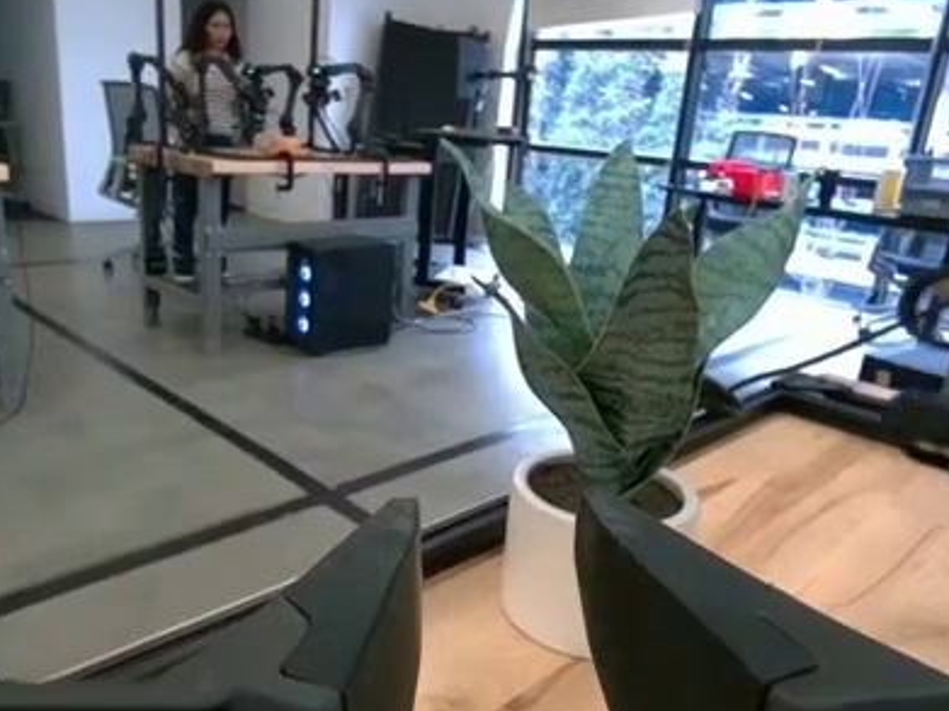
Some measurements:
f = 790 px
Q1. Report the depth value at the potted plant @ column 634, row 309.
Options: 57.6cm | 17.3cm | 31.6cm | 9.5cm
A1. 31.6cm

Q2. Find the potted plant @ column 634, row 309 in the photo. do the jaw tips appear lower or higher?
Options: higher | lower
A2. lower

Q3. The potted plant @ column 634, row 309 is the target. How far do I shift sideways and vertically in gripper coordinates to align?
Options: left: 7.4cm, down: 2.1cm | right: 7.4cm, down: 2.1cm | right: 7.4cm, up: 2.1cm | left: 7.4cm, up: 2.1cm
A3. right: 7.4cm, down: 2.1cm

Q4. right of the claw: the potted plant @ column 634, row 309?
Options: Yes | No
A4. Yes

